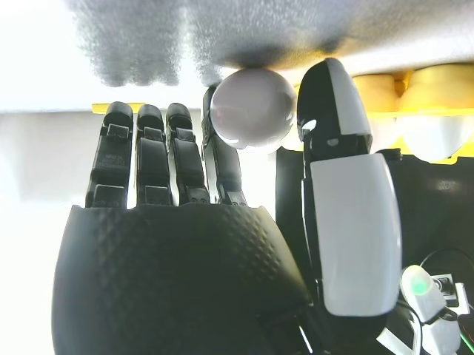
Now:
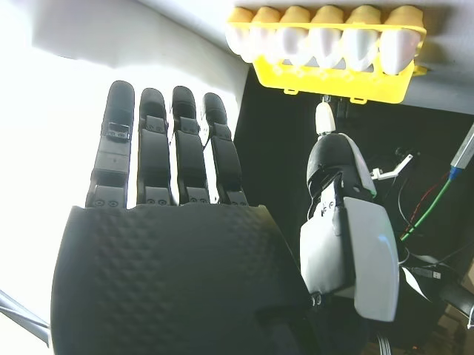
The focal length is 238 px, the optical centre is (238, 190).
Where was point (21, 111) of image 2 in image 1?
[32, 276]
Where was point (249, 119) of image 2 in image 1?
[292, 170]
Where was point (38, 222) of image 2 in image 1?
out of view
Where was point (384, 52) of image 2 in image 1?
out of view
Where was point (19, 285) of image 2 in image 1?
out of view
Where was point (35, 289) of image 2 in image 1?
out of view
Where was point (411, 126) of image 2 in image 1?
out of view
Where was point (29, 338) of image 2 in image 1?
out of view
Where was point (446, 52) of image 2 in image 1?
out of view
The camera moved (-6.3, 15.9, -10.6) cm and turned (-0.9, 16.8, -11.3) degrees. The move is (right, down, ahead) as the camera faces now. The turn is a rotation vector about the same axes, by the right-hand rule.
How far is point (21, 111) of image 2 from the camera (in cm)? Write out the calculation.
Same point in image 1: (32, 276)
Lens distortion: too large to triangulate
Depth ≈ 31.0 cm
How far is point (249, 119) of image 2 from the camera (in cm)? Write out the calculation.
Same point in image 1: (292, 170)
Lens distortion: small
Corrected for the turn = (292, 170) rotated by (0.9, -16.8, 11.3) degrees = (225, 171)
Parallax in y = 171 - 119 = 52 px
Pixels from centre = 171 - 190 = -19 px
Depth = (focal length × move down - pixels from centre × move ahead) / parallax = (238 × 15.9 - (-19) × (-10.6)) / 52 = (3784.2 - 201.4) / 52 = 3582.8 / 52 = 68.9 cm
